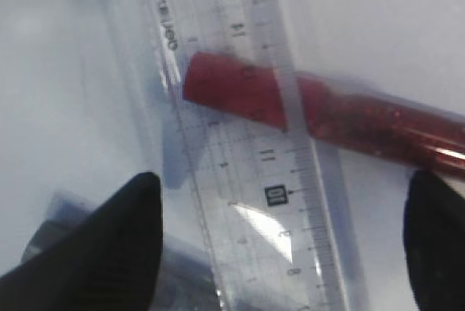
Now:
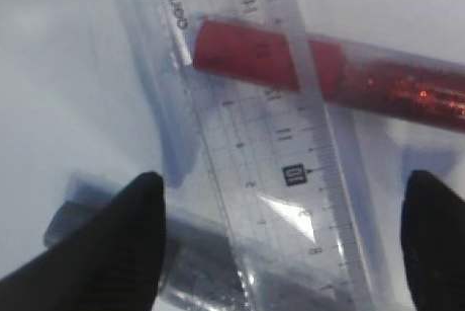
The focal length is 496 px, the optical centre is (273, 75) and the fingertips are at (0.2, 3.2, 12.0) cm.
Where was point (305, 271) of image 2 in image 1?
[283, 292]
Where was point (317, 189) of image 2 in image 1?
[297, 211]
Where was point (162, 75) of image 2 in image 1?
[149, 93]
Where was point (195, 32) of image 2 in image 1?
[186, 59]
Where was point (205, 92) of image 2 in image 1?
[192, 111]
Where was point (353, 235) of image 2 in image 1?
[331, 256]
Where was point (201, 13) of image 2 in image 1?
[191, 36]
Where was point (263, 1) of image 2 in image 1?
[251, 27]
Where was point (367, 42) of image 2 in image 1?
[352, 80]
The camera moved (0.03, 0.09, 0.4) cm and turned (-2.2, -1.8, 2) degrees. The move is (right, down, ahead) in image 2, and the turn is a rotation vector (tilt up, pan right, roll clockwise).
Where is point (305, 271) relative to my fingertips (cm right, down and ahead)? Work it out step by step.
In image 1: (283, 292)
Lens distortion: small
With the camera's turn undone = (283, 292) rotated by (2.2, 1.8, -2) degrees = (305, 269)
Parallax in y = 269 - 271 = -2 px, too small to triangulate
Estimated depth ~ 12.8 cm
Right of the camera = (x - centre x) * depth / focal length = (305 - 273) * 12.8 / 496 = 0.8 cm
Down from the camera = (y - centre y) * depth / focal length = (271 - 75) * 12.8 / 496 = 5.1 cm
Offset = (right, down, depth) - fingertips = (0.8, 5.1, 12.8) - (0.2, 3.2, 12.0) = (0.6, 1.9, 0.8) cm
Between the fingers? no
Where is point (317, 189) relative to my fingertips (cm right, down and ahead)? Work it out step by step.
In image 1: (297, 211)
Lens distortion: small
With the camera's turn undone = (297, 211) rotated by (2.2, 1.8, -2) degrees = (317, 190)
Parallax in y = 190 - 189 = 1 px, too small to triangulate
Estimated depth ~ 11.9 cm
Right of the camera = (x - centre x) * depth / focal length = (317 - 273) * 11.9 / 496 = 1.1 cm
Down from the camera = (y - centre y) * depth / focal length = (189 - 75) * 11.9 / 496 = 2.7 cm
Offset = (right, down, depth) - fingertips = (1.1, 2.7, 11.9) - (0.2, 3.2, 12.0) = (0.9, -0.5, -0.1) cm
Between the fingers? yes
